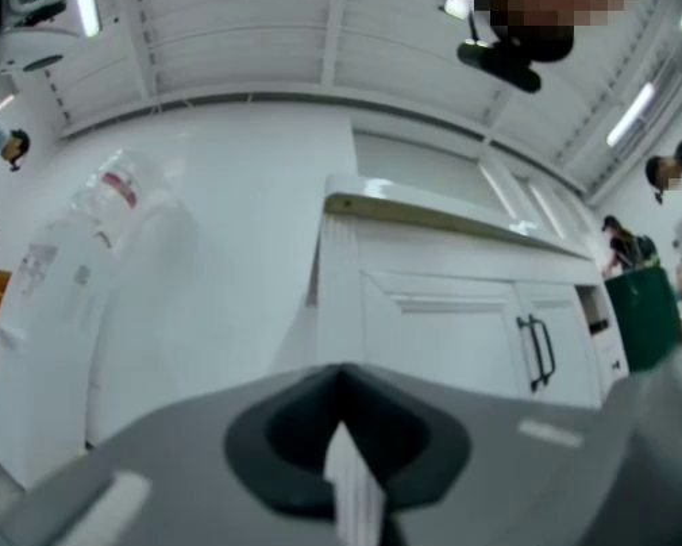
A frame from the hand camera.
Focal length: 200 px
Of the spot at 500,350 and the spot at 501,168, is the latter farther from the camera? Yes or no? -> Yes
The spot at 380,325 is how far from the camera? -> 0.230 m
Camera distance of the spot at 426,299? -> 0.255 m
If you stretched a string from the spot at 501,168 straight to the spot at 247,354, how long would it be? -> 2.682 m
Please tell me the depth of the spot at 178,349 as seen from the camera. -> 0.573 m
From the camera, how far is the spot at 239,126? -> 1.241 m
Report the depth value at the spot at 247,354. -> 0.616 m
